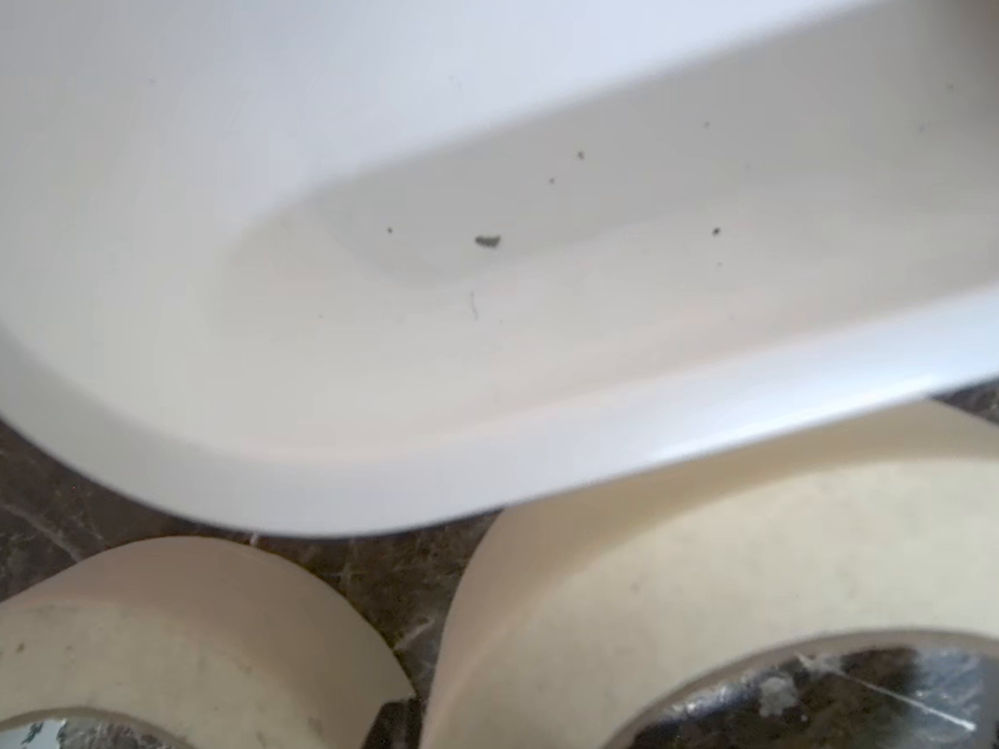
Gripper needs to go left or right to reach the tape roll at pixel (193,639)? Hmm, left.
How much does the wrist need to advance for the fingertips to be even with the tape roll at pixel (193,639)? Roughly 0.9 centimeters ahead of the tips.
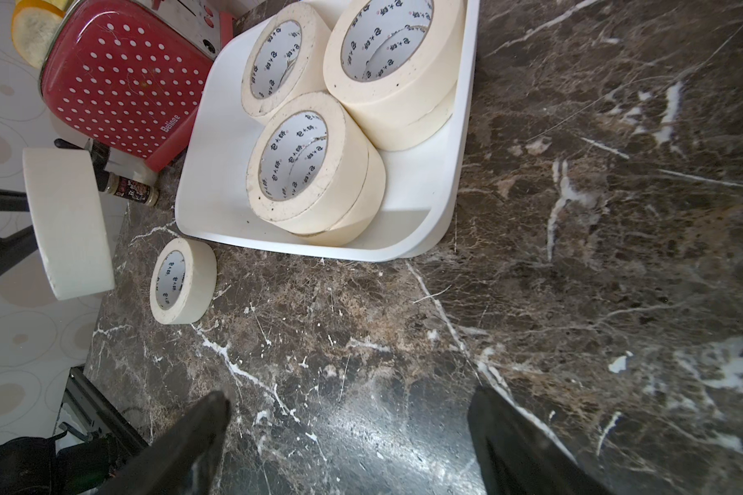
Gripper needs to go left or right to reach the art tape roll at pixel (185,267)? Hmm, left.
How much does the wrist need to advance for the fingertips to be even with the shallow white plastic box at pixel (216,215)? Roughly 29.9 centimeters ahead of the tips.
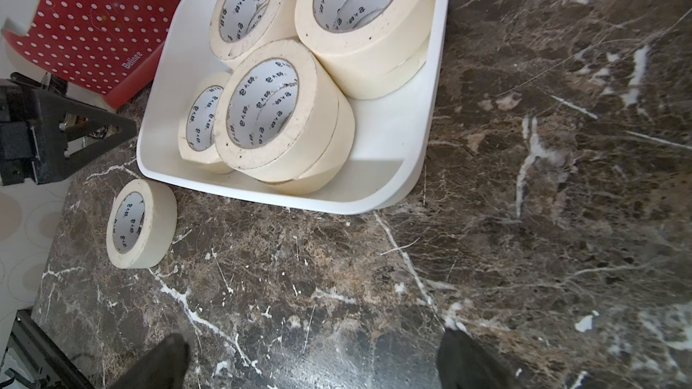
Gripper needs to go left or right to reach the shallow white plastic box at pixel (378,175)? Hmm, right.
How much does the wrist need to advance for the fingertips to be even with the art tape roll at pixel (266,25)? Roughly 23.8 centimeters ahead of the tips.
